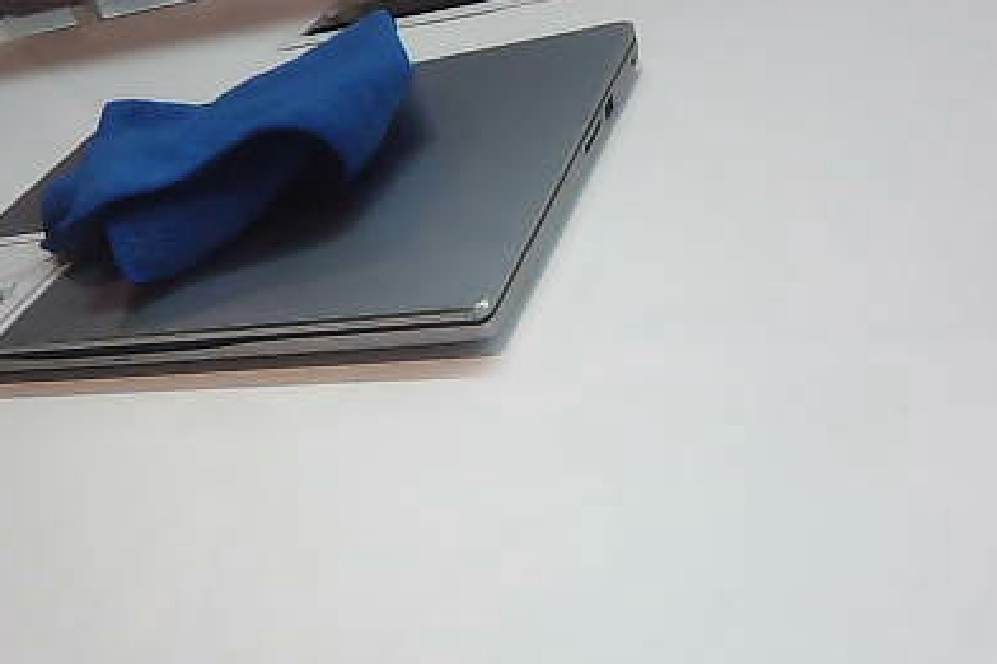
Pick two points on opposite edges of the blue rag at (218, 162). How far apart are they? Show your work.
Actual span ≈ 16.6 cm
Edges: (44, 222), (401, 101)
Span in the image = √((401 − 44)² + (222 − 101)²) = 377 px
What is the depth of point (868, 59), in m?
0.465
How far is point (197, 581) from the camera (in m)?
0.343
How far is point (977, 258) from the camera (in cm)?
34.1
